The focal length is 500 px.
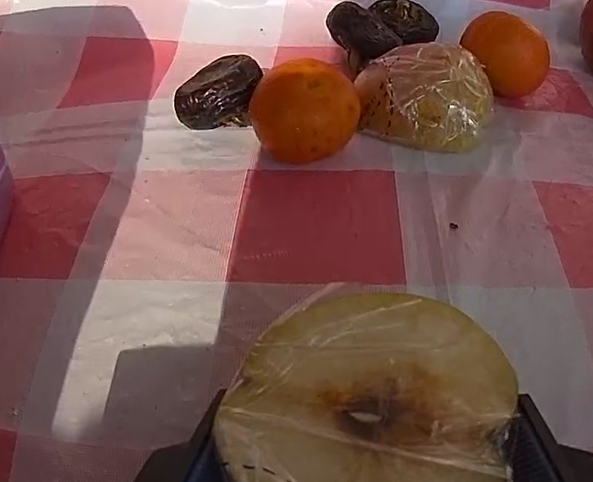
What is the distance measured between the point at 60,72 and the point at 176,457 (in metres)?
0.24

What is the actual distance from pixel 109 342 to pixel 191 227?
0.05m

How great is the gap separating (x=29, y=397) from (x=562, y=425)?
0.15 m

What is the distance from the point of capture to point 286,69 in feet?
0.59

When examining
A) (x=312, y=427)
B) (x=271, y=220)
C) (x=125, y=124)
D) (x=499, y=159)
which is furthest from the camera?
(x=125, y=124)

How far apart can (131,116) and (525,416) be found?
0.682 feet

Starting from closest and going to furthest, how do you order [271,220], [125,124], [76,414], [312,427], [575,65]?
[312,427]
[76,414]
[271,220]
[125,124]
[575,65]

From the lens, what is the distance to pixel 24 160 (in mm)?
210

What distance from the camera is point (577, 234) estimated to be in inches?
6.48

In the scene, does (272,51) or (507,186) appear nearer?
(507,186)

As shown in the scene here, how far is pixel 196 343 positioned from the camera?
0.14 meters

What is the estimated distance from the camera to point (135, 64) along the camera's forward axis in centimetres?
25.8

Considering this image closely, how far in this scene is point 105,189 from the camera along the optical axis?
19.1 cm

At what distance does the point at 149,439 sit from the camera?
12.1 centimetres

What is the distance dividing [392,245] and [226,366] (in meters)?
0.07

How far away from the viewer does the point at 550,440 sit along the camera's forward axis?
8.2 cm

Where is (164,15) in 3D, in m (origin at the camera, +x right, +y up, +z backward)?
(-0.080, 0.131, -0.267)

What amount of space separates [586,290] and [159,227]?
0.15 m

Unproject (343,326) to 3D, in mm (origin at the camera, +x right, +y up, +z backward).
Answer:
(10, -18, -108)

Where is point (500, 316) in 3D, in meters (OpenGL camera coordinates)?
(0.061, -0.022, -0.142)

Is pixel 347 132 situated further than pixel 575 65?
No

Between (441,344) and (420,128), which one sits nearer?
(441,344)

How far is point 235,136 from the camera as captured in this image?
8.27 inches
